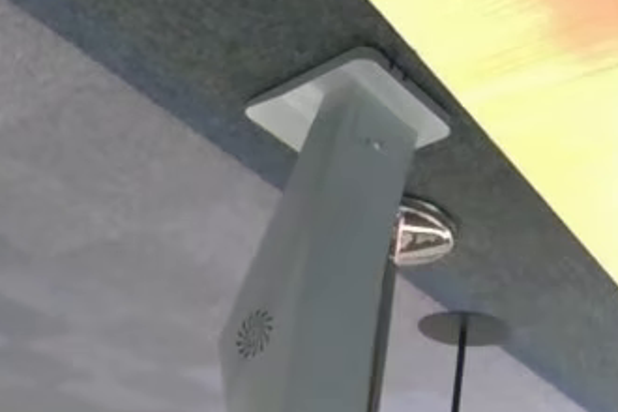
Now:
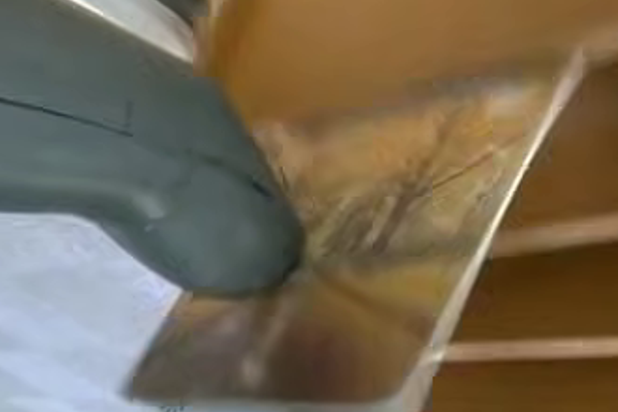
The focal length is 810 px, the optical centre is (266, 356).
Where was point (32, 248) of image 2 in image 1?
[74, 224]
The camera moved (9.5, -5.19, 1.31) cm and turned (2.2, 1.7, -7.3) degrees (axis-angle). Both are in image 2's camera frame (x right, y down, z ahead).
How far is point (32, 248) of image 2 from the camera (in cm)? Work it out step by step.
Same point in image 1: (74, 224)
Lens distortion: small
Without the rotation = (74, 224) rotated by (-2.2, -1.7, 7.3) degrees = (66, 230)
Parallax in x = 66 − 32 = 34 px
Pixels from centre = 66 − 266 = -200 px
Depth = (focal length × move right − pixels from centre × move ahead) ÷ parallax = (810 × 9.5 − (-200) × 1.31) ÷ 34 = (7695 − (-262)) ÷ 34 = 7957 ÷ 34 = 234.0 cm
